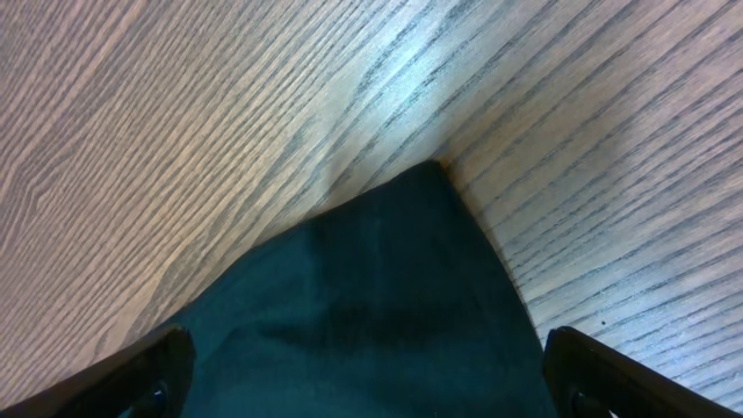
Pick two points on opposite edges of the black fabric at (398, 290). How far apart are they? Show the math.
Actual size ≈ 15.7 cm
Edges: (205, 292), (513, 289)
Apparent size = sqrt((513 - 205)^2 + (292 - 289)^2) = 308 px
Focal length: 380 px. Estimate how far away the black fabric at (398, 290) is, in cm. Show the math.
Depth = focal length * actual size / apparent size = 380 * 15.7 / 308 = 19.4 cm
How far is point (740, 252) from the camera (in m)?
0.14
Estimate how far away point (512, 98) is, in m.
0.14
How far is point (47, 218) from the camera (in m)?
0.22
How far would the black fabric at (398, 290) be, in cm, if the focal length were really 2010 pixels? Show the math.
Depth = focal length * actual size / apparent size = 2010 * 15.7 / 308 = 102.5 cm
